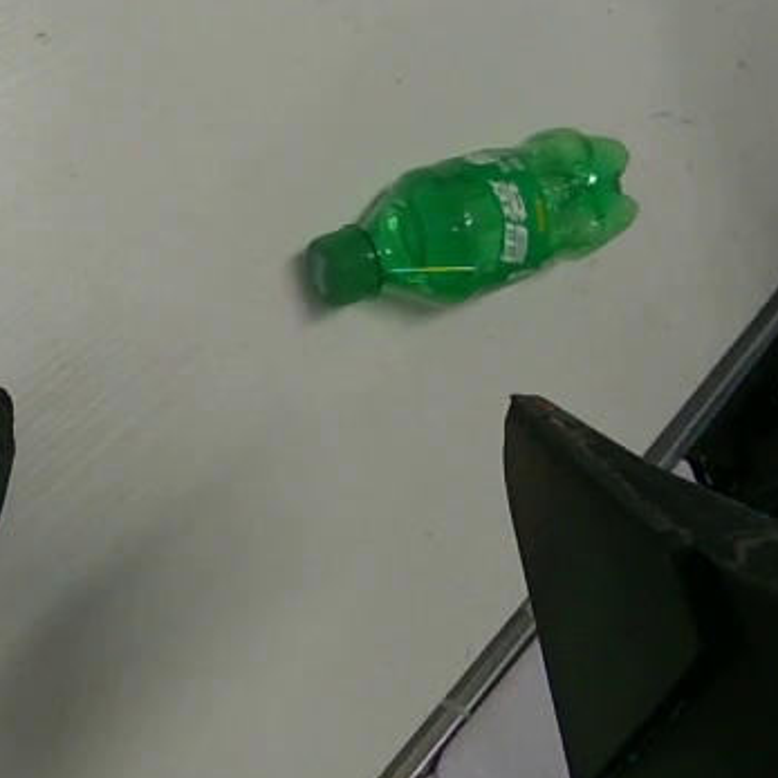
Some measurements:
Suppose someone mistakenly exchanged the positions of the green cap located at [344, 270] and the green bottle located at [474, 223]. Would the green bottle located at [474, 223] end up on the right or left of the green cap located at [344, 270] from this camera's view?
Left
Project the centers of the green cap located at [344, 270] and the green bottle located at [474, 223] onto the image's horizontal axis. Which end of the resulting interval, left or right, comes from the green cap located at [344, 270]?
Left
